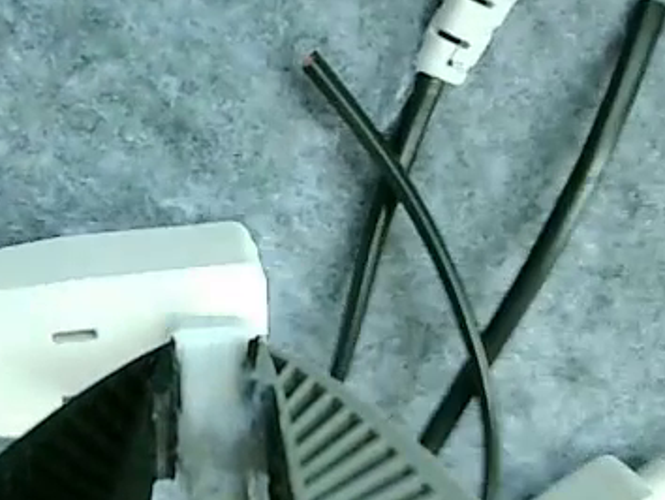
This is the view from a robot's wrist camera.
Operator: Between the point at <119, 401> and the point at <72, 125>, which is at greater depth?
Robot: The point at <72, 125>.
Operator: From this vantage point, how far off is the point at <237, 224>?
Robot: Roughly 147 millimetres.
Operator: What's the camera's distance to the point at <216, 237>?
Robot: Roughly 142 millimetres.
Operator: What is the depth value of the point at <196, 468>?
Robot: Roughly 122 millimetres.
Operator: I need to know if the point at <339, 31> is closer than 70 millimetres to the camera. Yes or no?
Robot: No.
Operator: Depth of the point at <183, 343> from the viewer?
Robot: Roughly 128 millimetres.
